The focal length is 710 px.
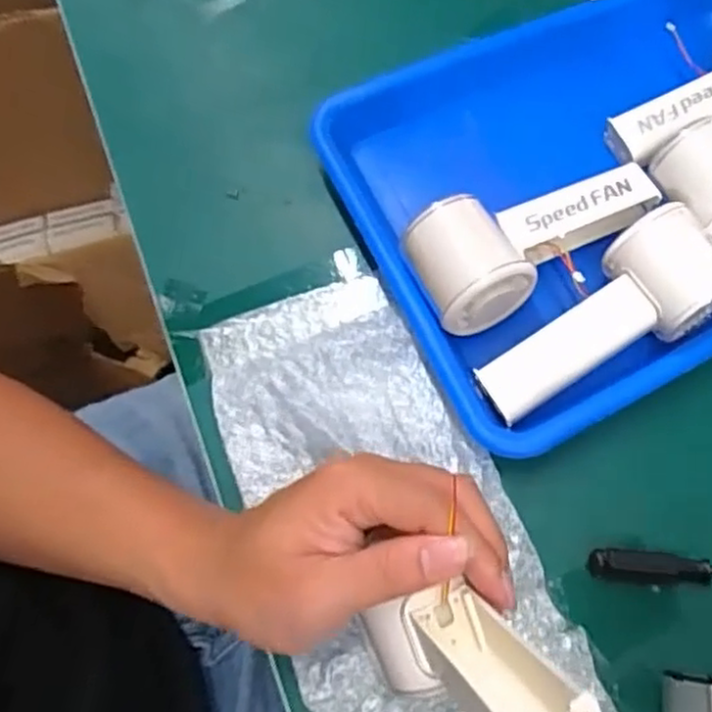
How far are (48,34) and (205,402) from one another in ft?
2.556

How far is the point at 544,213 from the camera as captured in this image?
383mm

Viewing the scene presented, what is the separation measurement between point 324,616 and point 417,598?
0.120 ft

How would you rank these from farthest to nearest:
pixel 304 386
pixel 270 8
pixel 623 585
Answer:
pixel 270 8 > pixel 304 386 > pixel 623 585

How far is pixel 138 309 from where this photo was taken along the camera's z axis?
33.37 inches

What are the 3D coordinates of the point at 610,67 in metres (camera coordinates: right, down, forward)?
(0.176, -0.200, 0.448)

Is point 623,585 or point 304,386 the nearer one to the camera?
point 623,585

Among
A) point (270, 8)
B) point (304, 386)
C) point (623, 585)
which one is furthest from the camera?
point (270, 8)

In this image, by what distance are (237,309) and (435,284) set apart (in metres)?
0.123

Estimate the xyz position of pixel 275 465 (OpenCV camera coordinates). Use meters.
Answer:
(-0.036, 0.055, 0.391)

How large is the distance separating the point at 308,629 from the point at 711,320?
26.2 centimetres

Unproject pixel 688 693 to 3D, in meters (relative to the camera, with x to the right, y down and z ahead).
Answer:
(0.157, 0.156, 0.319)

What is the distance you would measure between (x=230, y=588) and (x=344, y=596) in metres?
0.049

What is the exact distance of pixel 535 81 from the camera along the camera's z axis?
0.455 metres

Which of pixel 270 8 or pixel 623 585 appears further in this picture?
pixel 270 8

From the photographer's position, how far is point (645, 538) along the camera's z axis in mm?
352

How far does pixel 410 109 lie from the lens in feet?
1.494

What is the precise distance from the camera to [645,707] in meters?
0.328

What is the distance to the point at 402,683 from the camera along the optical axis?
1.007ft

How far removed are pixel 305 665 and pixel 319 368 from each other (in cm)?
14.5

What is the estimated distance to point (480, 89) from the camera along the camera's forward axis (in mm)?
455

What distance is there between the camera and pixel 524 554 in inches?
13.90
